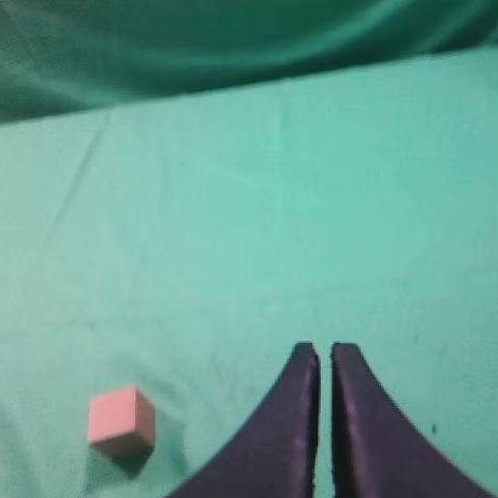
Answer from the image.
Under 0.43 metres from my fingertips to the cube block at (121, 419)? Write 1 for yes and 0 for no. 1
